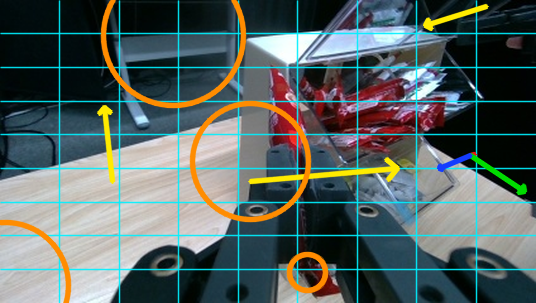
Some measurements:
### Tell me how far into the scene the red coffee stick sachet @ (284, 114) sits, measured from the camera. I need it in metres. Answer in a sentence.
The depth of the red coffee stick sachet @ (284, 114) is 0.138 m.

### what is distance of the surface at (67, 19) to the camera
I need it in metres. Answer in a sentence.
The surface at (67, 19) lies at roughly 1.266 m from the camera.

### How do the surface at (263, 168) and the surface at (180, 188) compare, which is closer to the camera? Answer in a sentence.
In the depth comparison of the surface at (263, 168) and the surface at (180, 188), the closer one is the surface at (263, 168).

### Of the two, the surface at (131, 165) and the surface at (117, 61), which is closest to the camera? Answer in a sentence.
Checking the surface at (131, 165) against the surface at (117, 61), the one with less depth is the surface at (131, 165).

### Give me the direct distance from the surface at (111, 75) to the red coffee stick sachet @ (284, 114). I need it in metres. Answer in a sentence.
The red coffee stick sachet @ (284, 114) lies at a distance from the surface at (111, 75) of about 2.061 m.

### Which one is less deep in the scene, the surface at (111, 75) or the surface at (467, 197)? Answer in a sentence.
Comparing the surface at (111, 75) with the surface at (467, 197), the nearer to the camera is the surface at (467, 197).

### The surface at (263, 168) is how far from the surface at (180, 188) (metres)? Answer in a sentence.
The surface at (263, 168) lies at a distance from the surface at (180, 188) of about 0.191 m.

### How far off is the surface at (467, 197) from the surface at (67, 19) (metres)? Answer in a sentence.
The surface at (467, 197) lies at a distance from the surface at (67, 19) of about 1.661 m.

